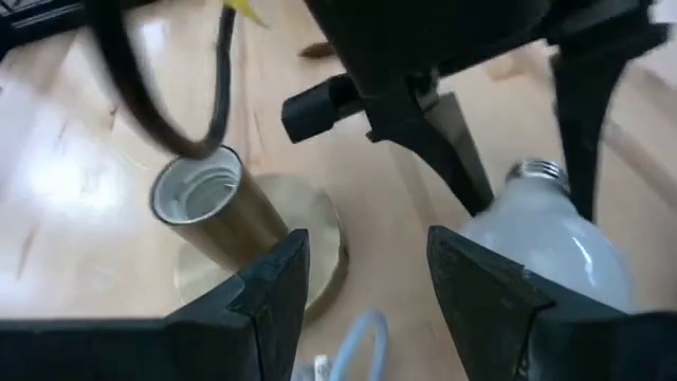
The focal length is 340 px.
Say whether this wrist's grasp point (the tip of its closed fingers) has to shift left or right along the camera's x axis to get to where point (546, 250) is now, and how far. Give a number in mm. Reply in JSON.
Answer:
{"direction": "right", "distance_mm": 51}

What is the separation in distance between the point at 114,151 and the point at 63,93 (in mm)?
151

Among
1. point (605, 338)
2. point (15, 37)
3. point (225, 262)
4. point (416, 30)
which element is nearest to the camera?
point (605, 338)

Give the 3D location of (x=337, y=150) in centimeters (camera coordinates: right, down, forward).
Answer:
(-0.3, -2.7, 23.2)

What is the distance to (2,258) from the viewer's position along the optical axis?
0.779 feet

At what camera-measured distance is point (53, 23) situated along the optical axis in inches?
17.36

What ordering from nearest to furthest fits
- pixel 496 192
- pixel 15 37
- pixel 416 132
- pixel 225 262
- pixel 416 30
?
1. pixel 416 30
2. pixel 416 132
3. pixel 225 262
4. pixel 496 192
5. pixel 15 37

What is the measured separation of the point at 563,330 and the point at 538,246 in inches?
2.28

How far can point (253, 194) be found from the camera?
0.154m

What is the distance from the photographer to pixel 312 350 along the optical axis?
160mm

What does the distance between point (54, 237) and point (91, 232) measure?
0.098ft

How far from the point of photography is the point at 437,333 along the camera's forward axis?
153 millimetres

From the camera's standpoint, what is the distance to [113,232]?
0.758 feet

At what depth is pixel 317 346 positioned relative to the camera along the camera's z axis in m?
0.160

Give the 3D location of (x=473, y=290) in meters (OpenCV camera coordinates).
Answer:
(0.030, 0.023, 0.078)

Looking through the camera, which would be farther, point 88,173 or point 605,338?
point 88,173

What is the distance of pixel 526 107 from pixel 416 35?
170 millimetres

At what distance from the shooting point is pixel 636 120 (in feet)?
0.648

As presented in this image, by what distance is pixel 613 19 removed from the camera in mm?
103

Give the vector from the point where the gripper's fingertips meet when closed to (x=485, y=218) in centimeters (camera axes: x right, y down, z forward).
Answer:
(3.9, -0.9, 0.9)

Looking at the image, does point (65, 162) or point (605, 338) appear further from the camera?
point (65, 162)

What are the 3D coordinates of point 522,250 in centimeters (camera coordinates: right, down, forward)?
(5.5, 1.8, 10.4)

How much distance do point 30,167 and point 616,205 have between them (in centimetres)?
42.9

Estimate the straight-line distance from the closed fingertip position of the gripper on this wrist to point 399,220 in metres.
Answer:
0.085

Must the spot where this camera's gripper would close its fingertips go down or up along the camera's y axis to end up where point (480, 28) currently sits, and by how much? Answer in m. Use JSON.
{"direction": "up", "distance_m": 0.057}

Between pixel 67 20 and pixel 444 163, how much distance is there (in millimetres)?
543

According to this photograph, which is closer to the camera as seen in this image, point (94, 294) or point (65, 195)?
point (94, 294)
